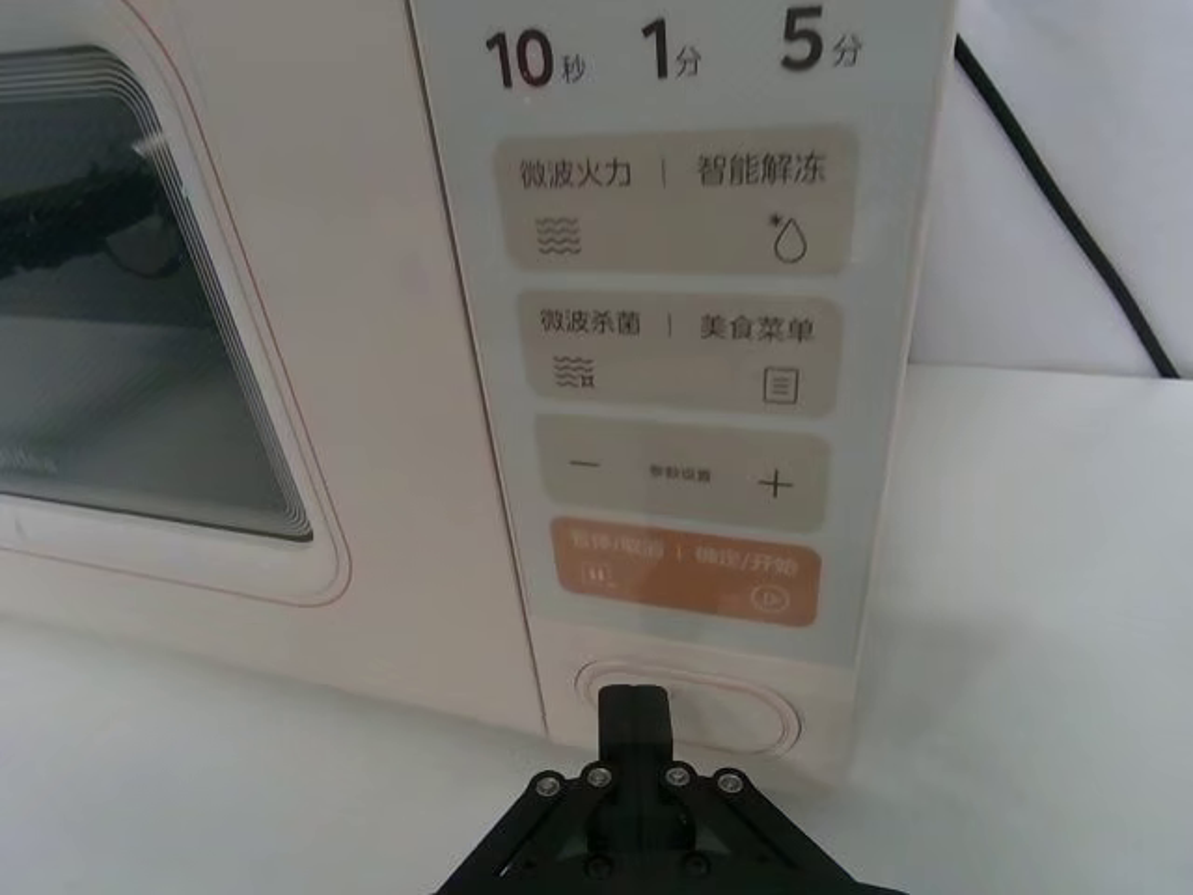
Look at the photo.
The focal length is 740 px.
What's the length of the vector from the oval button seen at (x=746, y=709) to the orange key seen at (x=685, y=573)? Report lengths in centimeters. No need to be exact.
4 centimeters
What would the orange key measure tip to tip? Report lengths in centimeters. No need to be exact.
6 centimeters
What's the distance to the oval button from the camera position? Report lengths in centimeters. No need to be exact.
18 centimeters
